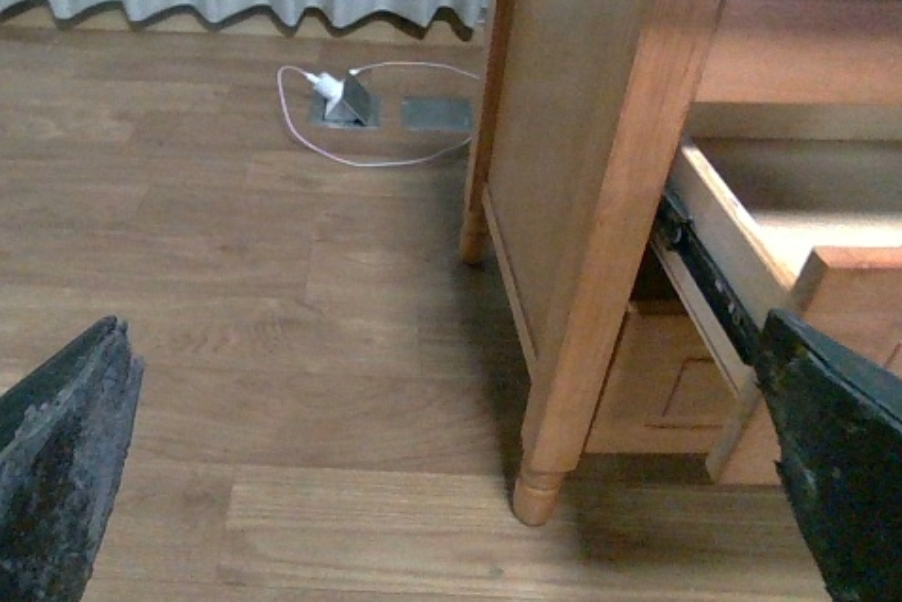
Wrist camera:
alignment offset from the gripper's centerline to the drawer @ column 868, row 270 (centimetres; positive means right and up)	(18.8, -10.0)
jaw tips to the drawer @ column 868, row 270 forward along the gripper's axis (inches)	6.3
